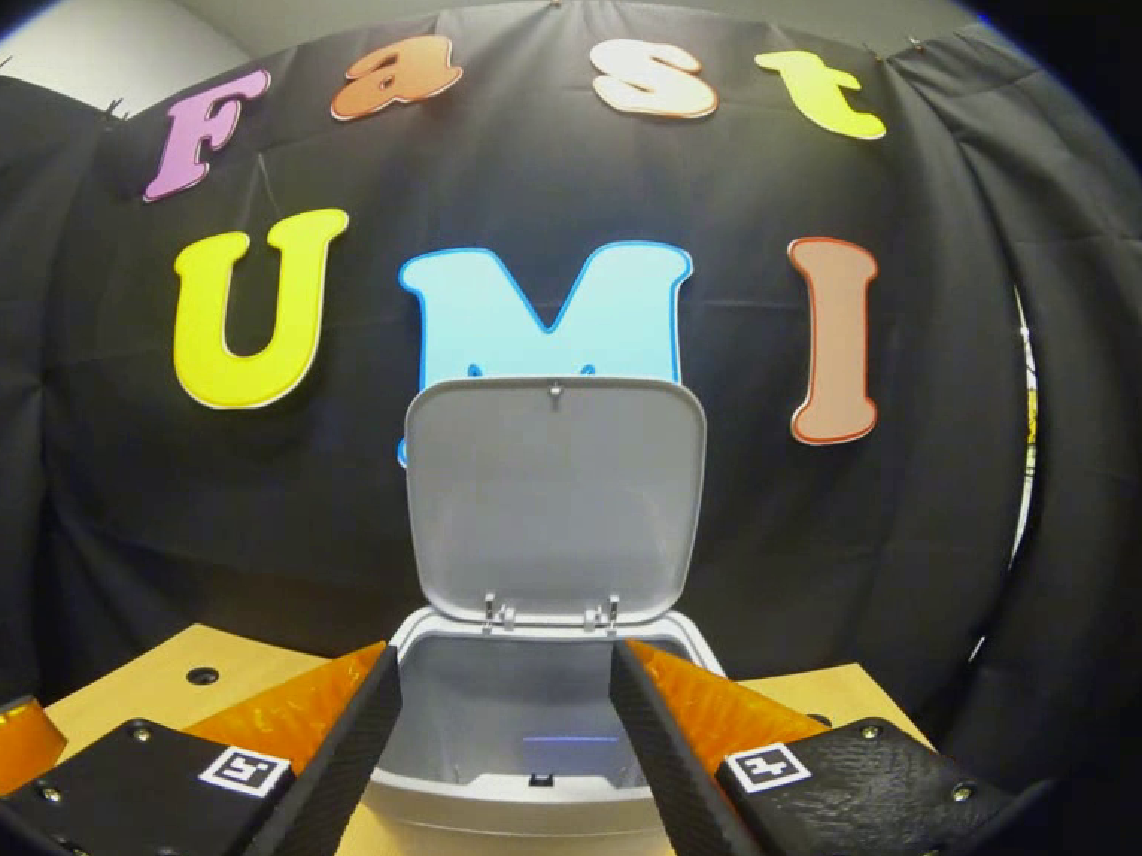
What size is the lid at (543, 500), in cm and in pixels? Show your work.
Physical size ≈ 19.2 cm
Edge pixels: (409, 500), (698, 500)
Apparent size = 698 - 409 = 289 px
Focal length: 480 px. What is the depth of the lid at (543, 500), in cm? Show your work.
Distance = focal length · physical size / apparent size = 480 · 19.2 / 289 = 31.9 cm
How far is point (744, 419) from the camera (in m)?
0.498
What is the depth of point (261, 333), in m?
0.557
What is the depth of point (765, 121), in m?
0.430
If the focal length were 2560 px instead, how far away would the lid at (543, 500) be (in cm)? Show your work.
Distance = focal length · physical size / apparent size = 2560 · 19.2 / 289 = 170.1 cm
